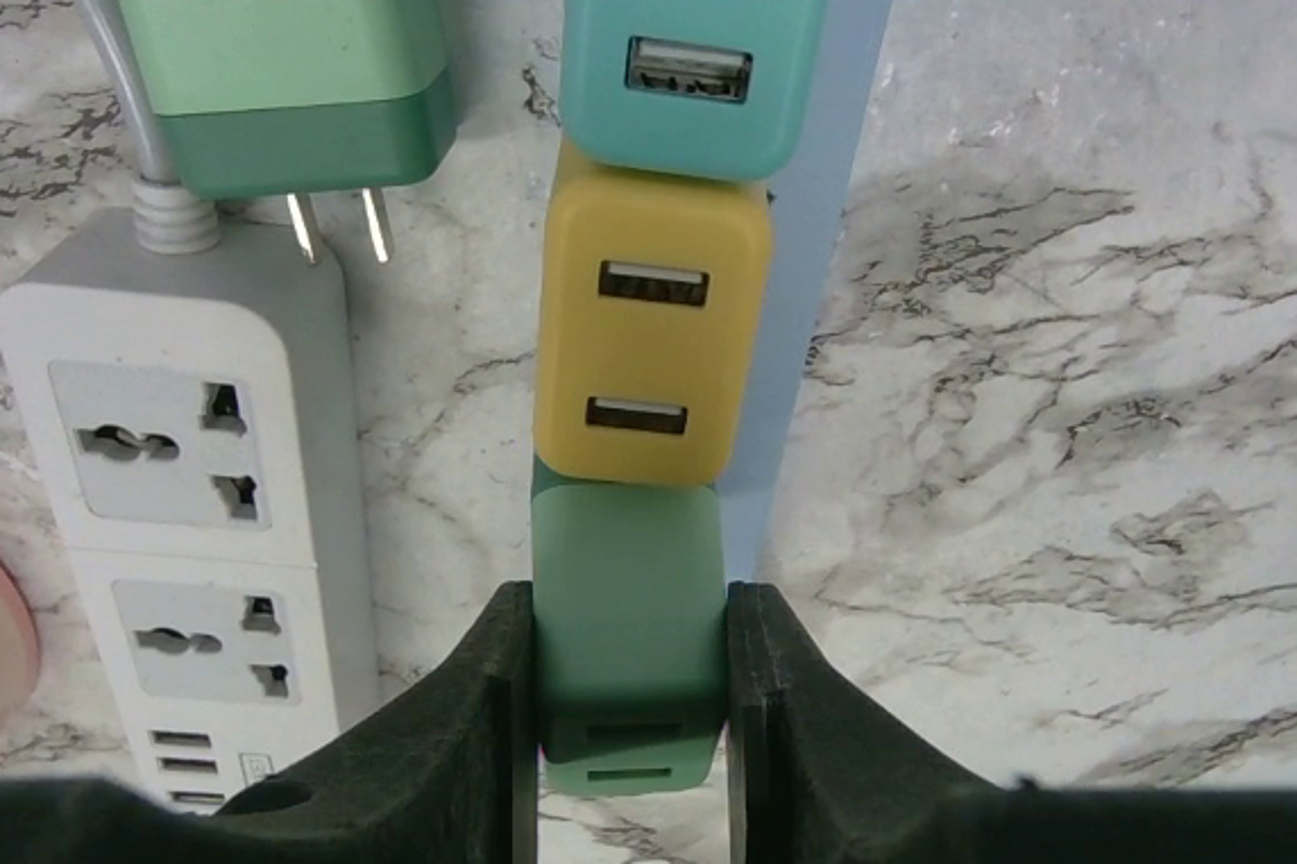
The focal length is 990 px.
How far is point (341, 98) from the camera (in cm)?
14.3
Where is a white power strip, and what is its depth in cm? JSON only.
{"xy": [173, 352], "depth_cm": 16.3}
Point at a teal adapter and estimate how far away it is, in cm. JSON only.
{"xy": [694, 10], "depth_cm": 9.5}
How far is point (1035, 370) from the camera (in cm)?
20.4
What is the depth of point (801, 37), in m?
0.096
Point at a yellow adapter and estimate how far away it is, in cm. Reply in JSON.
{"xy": [654, 236], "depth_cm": 10.9}
